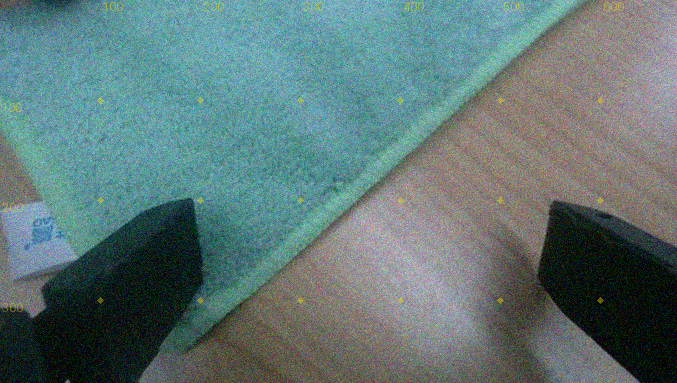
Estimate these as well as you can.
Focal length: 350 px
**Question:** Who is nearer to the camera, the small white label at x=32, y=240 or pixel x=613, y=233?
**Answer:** Pixel x=613, y=233

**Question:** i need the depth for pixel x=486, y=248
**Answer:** 102mm

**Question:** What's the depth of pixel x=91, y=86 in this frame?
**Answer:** 110mm

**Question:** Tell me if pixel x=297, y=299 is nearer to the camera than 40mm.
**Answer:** No

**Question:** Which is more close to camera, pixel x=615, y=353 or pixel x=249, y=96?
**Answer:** Pixel x=615, y=353

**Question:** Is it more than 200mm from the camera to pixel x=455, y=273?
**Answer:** No

